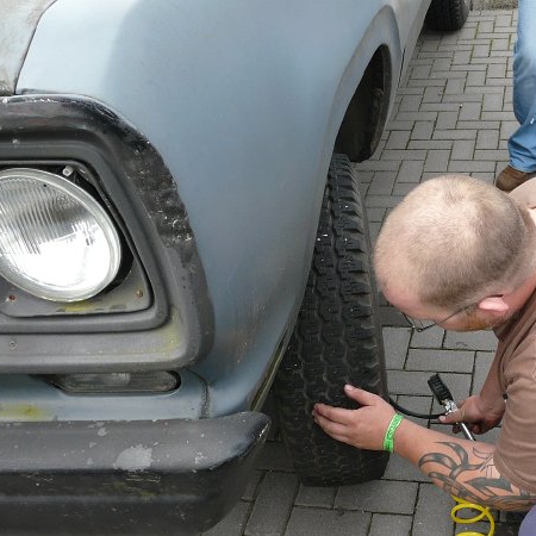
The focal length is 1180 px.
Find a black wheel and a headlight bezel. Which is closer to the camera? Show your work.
Black wheel: at (332, 341), depth ≈ 205.6 cm
Headlight bezel: at (36, 228), depth ≈ 155.0 cm
Comparison: 155.0 < 205.6
Answer: headlight bezel
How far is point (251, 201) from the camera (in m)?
1.67
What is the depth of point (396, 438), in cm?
208.2
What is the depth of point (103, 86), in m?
1.47
